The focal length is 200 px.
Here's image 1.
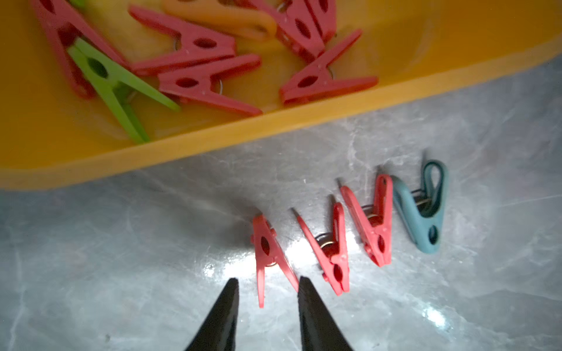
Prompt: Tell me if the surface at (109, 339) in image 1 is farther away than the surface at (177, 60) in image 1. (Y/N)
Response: Y

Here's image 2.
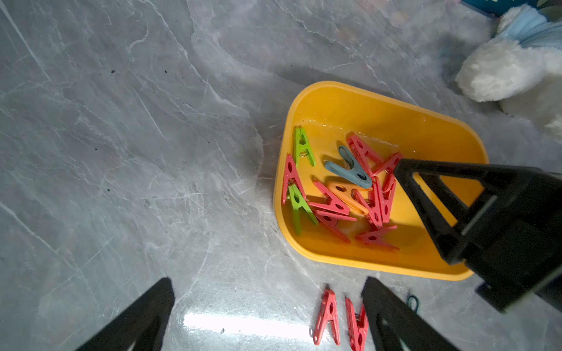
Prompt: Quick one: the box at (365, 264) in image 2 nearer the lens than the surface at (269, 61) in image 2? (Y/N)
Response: Y

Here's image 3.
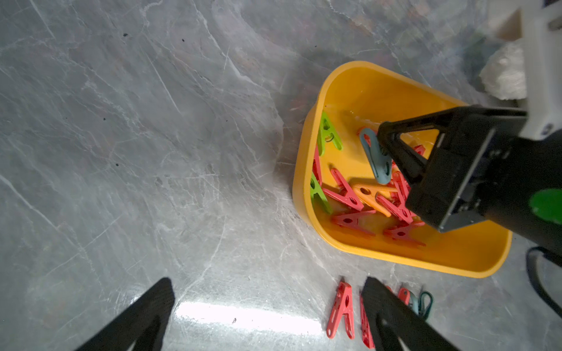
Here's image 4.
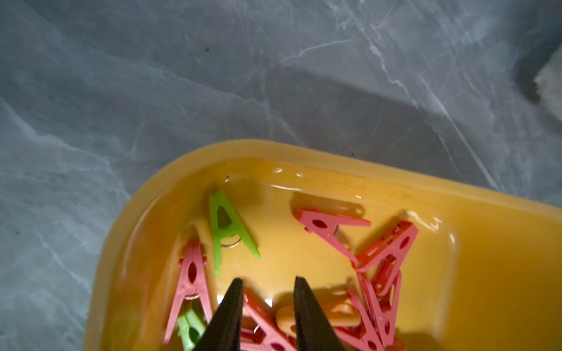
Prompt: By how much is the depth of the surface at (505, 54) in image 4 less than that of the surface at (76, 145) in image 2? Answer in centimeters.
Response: 3 cm

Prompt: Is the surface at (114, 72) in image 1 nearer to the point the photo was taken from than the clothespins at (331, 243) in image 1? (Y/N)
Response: Y

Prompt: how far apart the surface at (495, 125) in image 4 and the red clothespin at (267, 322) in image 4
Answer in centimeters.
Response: Approx. 25 cm

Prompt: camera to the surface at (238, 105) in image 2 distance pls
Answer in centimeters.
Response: Approx. 24 cm

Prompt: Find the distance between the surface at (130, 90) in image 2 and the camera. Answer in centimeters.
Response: Approx. 22 cm

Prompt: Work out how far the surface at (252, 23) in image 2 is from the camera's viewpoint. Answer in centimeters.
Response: Approx. 26 cm

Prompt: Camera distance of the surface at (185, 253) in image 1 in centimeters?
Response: Approx. 13 cm

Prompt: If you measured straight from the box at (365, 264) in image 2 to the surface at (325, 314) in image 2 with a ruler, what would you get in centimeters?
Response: Approx. 9 cm

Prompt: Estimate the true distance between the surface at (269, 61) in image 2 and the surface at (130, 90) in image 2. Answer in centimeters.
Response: Approx. 17 cm

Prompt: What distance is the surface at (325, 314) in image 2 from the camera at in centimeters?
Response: Approx. 23 cm

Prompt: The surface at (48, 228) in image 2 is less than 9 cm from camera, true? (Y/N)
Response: N

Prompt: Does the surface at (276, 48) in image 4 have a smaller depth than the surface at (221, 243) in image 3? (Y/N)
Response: Y

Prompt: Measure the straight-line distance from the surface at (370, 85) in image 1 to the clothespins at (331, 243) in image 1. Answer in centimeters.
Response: Approx. 9 cm

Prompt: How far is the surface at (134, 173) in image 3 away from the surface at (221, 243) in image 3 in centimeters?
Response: Approx. 11 cm

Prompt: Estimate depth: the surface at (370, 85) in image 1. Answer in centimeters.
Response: Approx. 11 cm

